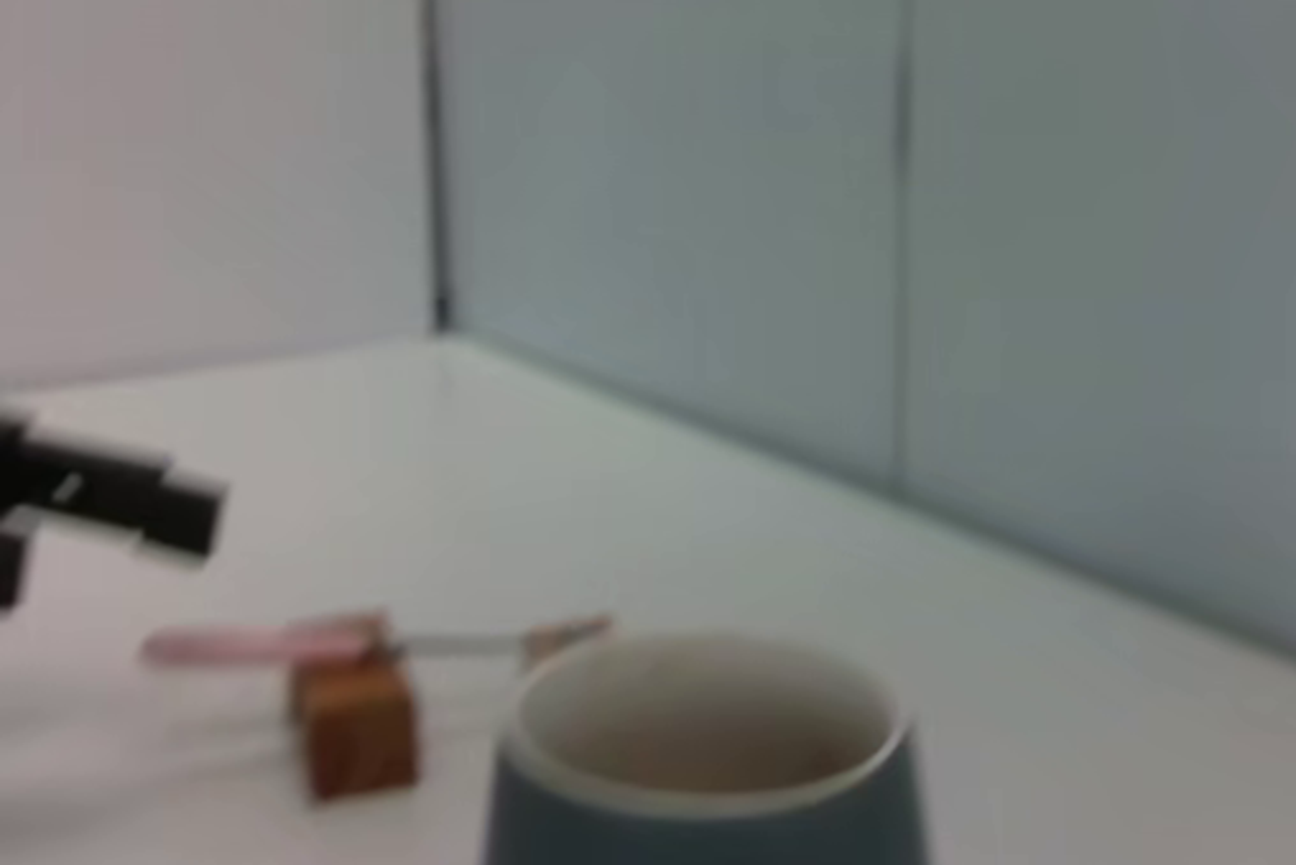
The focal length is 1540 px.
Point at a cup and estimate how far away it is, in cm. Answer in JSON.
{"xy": [654, 754], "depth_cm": 33.0}
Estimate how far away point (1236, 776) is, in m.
0.46
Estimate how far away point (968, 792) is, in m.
0.44
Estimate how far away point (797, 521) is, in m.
0.66
